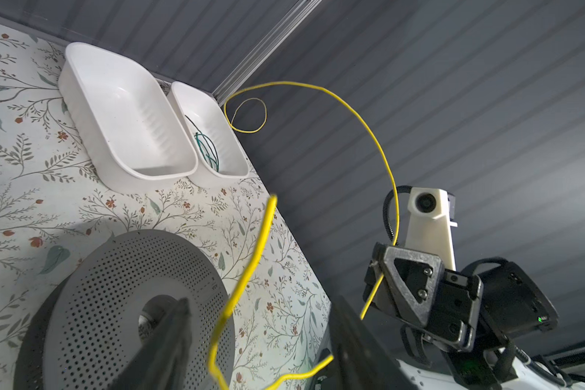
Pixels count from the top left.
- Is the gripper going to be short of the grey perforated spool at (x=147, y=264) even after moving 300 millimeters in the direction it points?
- no
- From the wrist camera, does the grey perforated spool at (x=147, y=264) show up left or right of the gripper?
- left
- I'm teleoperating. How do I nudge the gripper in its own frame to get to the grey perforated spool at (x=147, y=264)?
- left: 123 millimeters, down: 126 millimeters, forward: 143 millimeters
